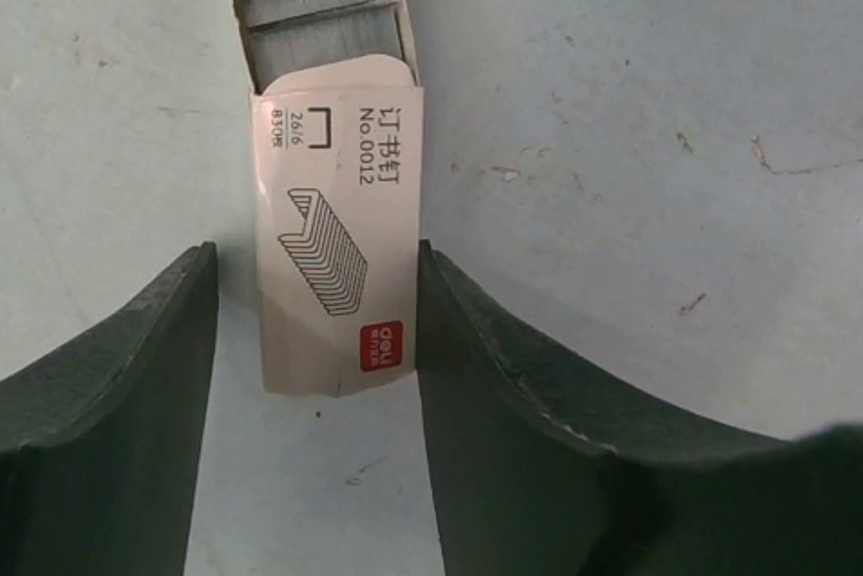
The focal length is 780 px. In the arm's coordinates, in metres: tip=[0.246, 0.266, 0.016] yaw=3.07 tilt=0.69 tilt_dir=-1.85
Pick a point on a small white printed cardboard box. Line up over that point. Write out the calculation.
Small white printed cardboard box: at (339, 111)
Spot straight below the gripper: (312, 262)
Error right in the picture ≈ 0.003 m
Error up in the picture ≈ 0.031 m
Picture right, in the arm's axes = (cos(yaw), sin(yaw)) = (cos(3.07), sin(3.07)) = (-0.997, 0.072)
Picture up, in the arm's axes = (-sin(yaw), cos(yaw)) = (-0.072, -0.997)
Move = error right · picture right + error up · picture up = 0.003 · (-0.997, 0.072) + 0.031 · (-0.072, -0.997) = (-0.005, -0.031) m
Target = tip + move = (0.246, 0.266) + (-0.005, -0.031) = (0.241, 0.235) m
Length of the move = √((-0.005)² + (-0.031)²) = 0.031 m
Lined up already (within 0.02 m)? 0.031 ≥ 0.02, so no
